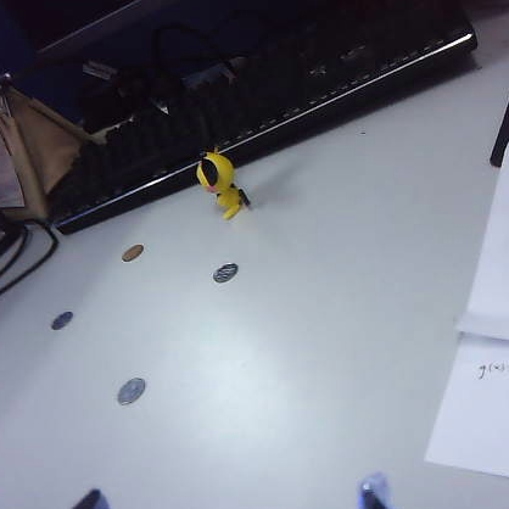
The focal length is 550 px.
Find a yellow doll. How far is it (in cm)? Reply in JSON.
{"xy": [213, 169], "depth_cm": 42.2}
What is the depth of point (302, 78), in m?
0.50
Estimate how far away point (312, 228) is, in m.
0.39
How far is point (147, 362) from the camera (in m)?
0.35
